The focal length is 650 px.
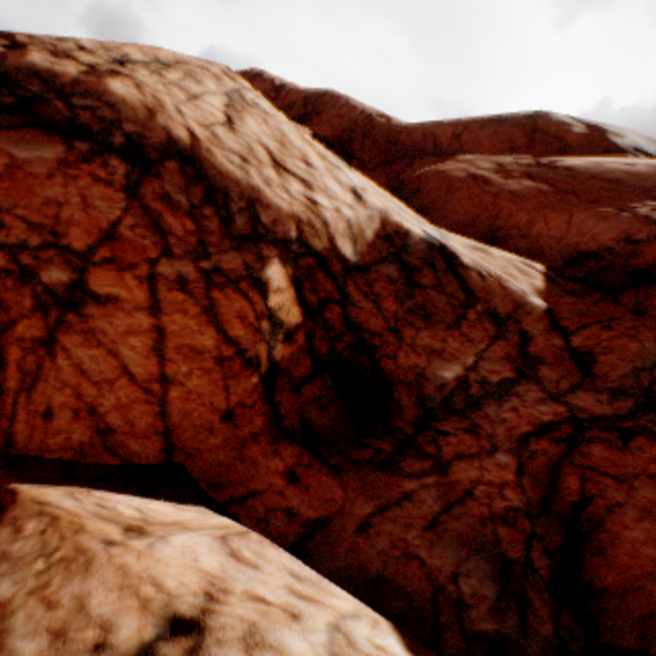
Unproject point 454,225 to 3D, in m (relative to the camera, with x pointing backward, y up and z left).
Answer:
(-16.16, 2.38, -2.91)

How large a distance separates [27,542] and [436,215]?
13347mm

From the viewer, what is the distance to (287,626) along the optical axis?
504 cm

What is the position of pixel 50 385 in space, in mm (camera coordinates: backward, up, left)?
(-7645, -704, 3419)

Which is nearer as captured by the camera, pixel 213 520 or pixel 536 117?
pixel 213 520

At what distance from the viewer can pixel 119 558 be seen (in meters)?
5.27

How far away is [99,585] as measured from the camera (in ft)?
16.3

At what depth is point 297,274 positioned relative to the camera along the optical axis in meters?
8.94

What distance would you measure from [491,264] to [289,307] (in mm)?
4593

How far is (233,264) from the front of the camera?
27.7ft

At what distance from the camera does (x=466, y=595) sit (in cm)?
819

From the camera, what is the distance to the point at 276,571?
581cm

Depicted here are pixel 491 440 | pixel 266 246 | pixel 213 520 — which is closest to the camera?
pixel 213 520

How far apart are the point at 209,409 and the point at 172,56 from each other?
21.1 ft

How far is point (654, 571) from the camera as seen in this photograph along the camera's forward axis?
9012mm

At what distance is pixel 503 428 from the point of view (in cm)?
962

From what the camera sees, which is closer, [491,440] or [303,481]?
[303,481]

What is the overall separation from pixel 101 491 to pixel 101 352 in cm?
171

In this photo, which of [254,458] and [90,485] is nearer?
[90,485]

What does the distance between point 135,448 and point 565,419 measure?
617 centimetres

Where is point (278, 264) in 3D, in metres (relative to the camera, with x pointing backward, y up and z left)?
(-8.69, 0.82, 0.69)

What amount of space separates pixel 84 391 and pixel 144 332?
1032mm

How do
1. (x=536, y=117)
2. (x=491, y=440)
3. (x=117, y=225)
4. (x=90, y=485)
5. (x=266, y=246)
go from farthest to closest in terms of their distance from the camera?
(x=536, y=117) → (x=491, y=440) → (x=266, y=246) → (x=117, y=225) → (x=90, y=485)
